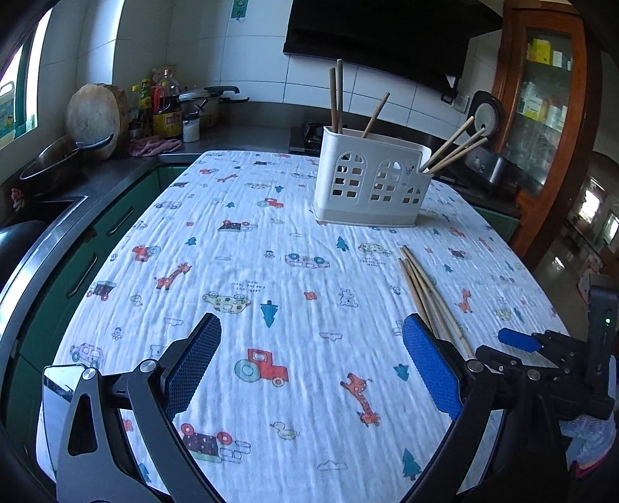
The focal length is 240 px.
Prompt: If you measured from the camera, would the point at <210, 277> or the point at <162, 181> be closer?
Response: the point at <210, 277>

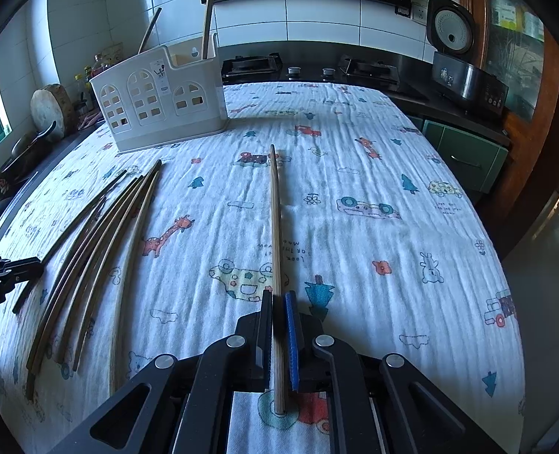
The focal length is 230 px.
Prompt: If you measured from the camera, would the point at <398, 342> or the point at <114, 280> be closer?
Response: the point at <398, 342>

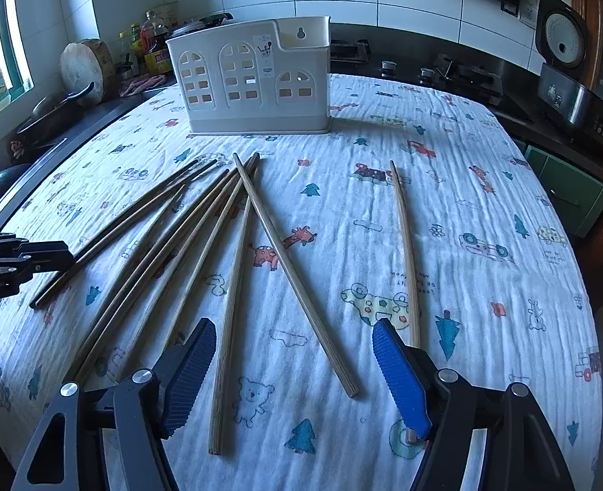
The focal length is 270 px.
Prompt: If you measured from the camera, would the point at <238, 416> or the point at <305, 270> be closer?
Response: the point at <238, 416>

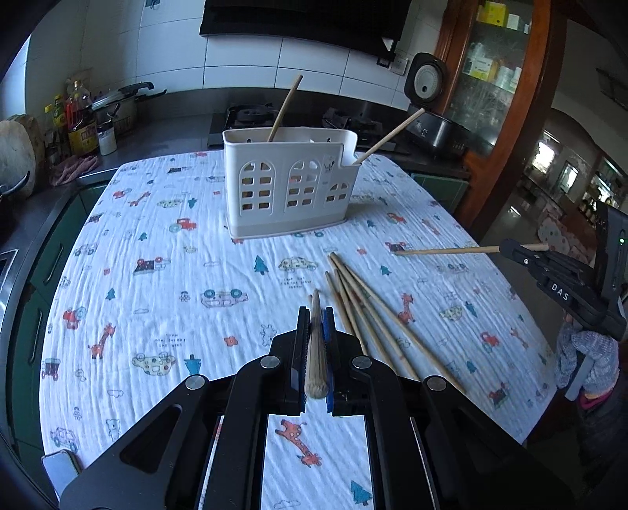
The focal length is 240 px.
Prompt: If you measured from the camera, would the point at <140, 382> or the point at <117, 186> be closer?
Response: the point at <140, 382>

